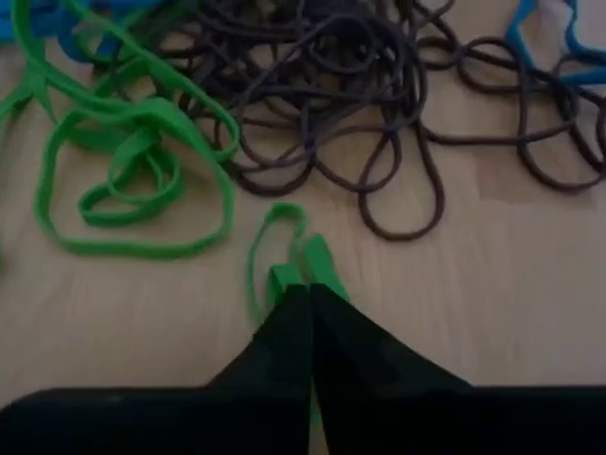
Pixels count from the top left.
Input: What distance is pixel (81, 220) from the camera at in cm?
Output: 12.1
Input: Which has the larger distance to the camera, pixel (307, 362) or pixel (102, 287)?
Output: pixel (102, 287)
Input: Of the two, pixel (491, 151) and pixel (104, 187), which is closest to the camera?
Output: pixel (104, 187)
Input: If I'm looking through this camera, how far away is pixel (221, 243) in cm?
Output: 12.5
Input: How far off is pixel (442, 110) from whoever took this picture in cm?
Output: 16.0
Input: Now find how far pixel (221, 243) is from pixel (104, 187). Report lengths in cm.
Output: 4.1
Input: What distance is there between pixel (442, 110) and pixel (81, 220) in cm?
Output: 13.4
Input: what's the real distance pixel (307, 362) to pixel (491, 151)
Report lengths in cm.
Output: 12.3
